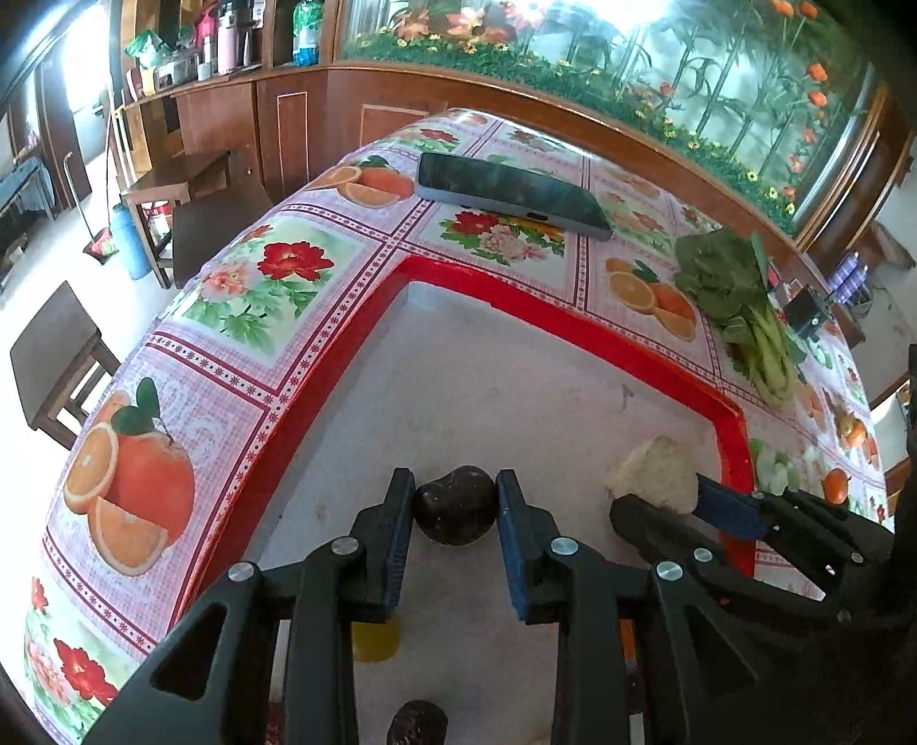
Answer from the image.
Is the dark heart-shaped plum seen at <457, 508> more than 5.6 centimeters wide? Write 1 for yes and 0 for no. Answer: 0
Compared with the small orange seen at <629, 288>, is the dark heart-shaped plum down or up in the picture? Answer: down
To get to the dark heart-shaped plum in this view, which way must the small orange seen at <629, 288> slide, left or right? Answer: left
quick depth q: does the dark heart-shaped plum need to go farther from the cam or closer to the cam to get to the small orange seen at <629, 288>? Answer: farther
